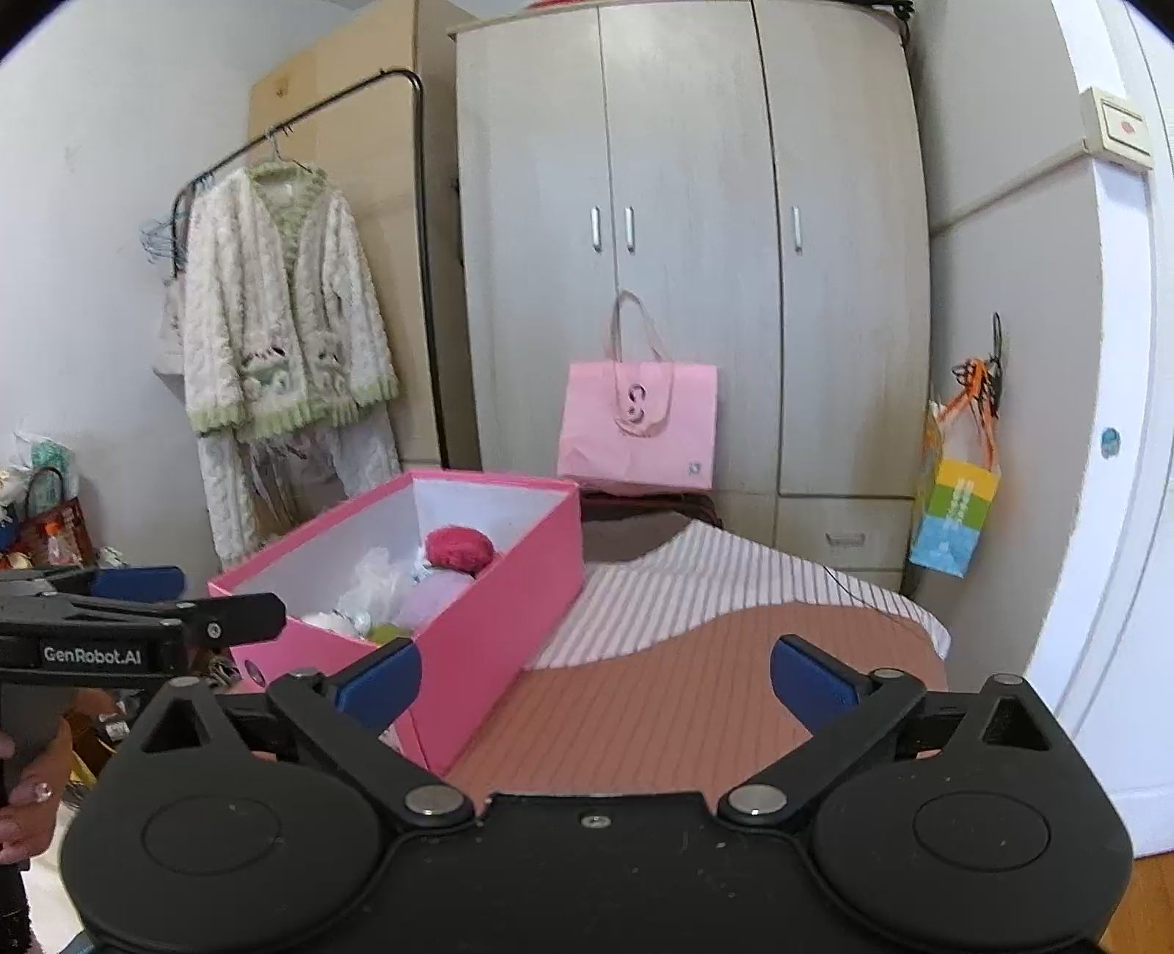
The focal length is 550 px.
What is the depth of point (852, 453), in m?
1.126
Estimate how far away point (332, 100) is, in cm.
86.0
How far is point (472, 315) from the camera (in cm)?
117.9
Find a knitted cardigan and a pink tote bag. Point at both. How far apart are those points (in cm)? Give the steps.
Knitted cardigan: at (283, 326), depth ≈ 101.9 cm
Pink tote bag: at (637, 422), depth ≈ 107.9 cm
Difference across the image ≈ 80.8 cm
Depth difference = 107.9 - 101.9 = 6.0 cm
Distance = √(difference across the image² + depth difference²) = √(80.8² + 6.0²) = 81.0 cm
